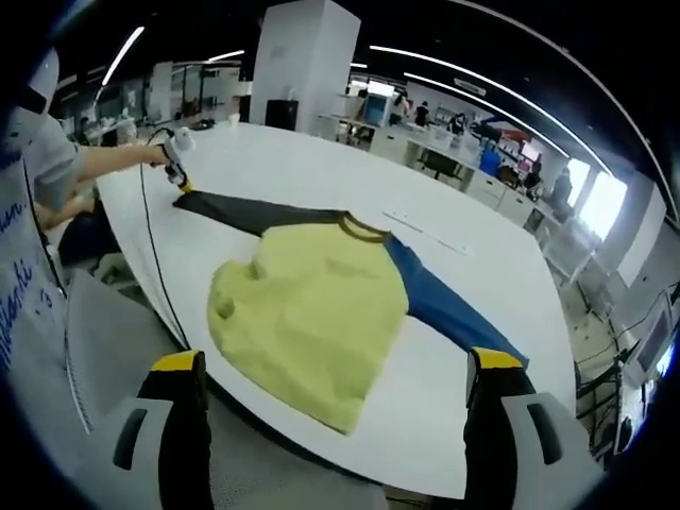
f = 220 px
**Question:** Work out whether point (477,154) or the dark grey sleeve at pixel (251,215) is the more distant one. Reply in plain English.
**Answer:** My answer is point (477,154).

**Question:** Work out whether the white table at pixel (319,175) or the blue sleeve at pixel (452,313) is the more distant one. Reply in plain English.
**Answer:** My answer is the white table.

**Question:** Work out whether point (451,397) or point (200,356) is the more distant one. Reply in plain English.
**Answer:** My answer is point (451,397).

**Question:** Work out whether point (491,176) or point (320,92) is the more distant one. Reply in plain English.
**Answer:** My answer is point (320,92).

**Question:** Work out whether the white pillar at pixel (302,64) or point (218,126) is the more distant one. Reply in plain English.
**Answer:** My answer is the white pillar at pixel (302,64).

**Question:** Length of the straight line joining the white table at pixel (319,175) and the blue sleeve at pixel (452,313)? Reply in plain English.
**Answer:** It comes to 61.1 centimetres.

